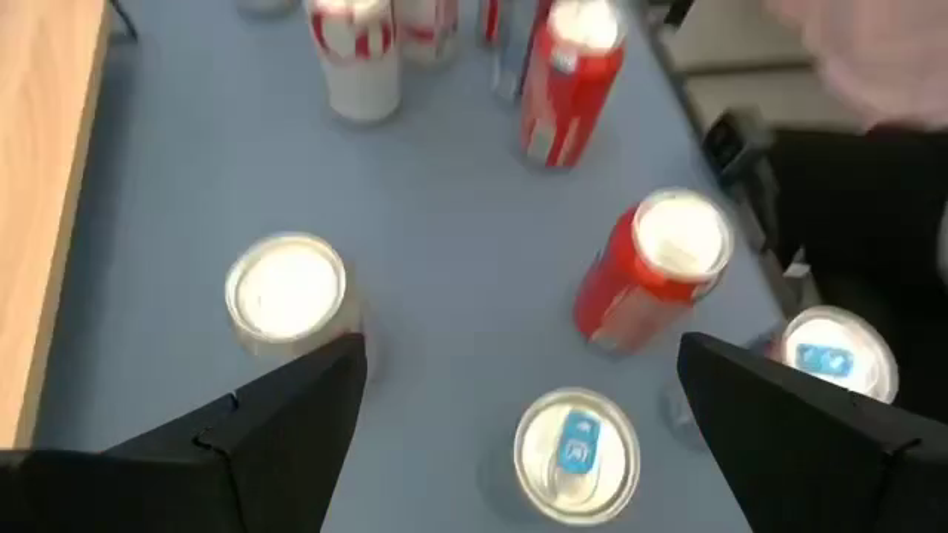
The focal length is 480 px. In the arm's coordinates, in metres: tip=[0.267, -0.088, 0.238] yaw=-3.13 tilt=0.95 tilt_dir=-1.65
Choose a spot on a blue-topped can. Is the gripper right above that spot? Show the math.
Blue-topped can: at (575, 443)
Going straight down, the gripper lands at: (453, 504)
Gap right in the image: about 0.036 m
Gap up in the image: about 0.002 m
Image right, in the arm's axes = (cos(yaw), sin(yaw)) = (cos(-3.13), sin(-3.13)) = (-1.000, -0.012)
Image up, in the arm's axes = (-sin(yaw), cos(yaw)) = (0.012, -1.000)
Move = gap right * image right + gap up * image up = 0.036 * (-1.000, -0.012) + 0.002 * (0.012, -1.000) = (-0.036, -0.002) m
Target = tip + move = (0.267, -0.088) + (-0.036, -0.002) = (0.231, -0.090) m
Length of the move = sqrt((-0.036)^2 + (-0.002)^2) = 0.036 m
Lined up (within 0.02 m)? 0.036 >= 0.02, so no
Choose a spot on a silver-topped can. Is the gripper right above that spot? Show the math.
Silver-topped can: at (286, 289)
Going straight down, the gripper lands at: (453, 504)
Gap right in the image: about -0.088 m
Gap up in the image: about 0.071 m
Image right, in the arm's axes = (cos(yaw), sin(yaw)) = (cos(-3.13), sin(-3.13)) = (-1.000, -0.012)
Image up, in the arm's axes = (-sin(yaw), cos(yaw)) = (0.012, -1.000)
Move = gap right * image right + gap up * image up = -0.088 * (-1.000, -0.012) + 0.071 * (0.012, -1.000) = (0.089, -0.070) m
Target = tip + move = (0.267, -0.088) + (0.089, -0.070) = (0.356, -0.158) m
Length of the move = sqrt(0.089^2 + (-0.070)^2) = 0.113 m
Lined up (within 0.02 m)? 0.113 >= 0.02, so no
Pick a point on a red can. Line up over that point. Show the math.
Red can: at (651, 274)
Going straight down, the gripper lands at: (453, 504)
Gap right in the image: about 0.092 m
Gap up in the image: about 0.093 m
Image right, in the arm's axes = (cos(yaw), sin(yaw)) = (cos(-3.13), sin(-3.13)) = (-1.000, -0.012)
Image up, in the arm's axes = (-sin(yaw), cos(yaw)) = (0.012, -1.000)
Move = gap right * image right + gap up * image up = 0.092 * (-1.000, -0.012) + 0.093 * (0.012, -1.000) = (-0.091, -0.094) m
Target = tip + move = (0.267, -0.088) + (-0.091, -0.094) = (0.176, -0.182) m
Length of the move = sqrt((-0.091)^2 + (-0.094)^2) = 0.131 m
Already lined up (within 0.02 m)? 0.131 >= 0.02, so no
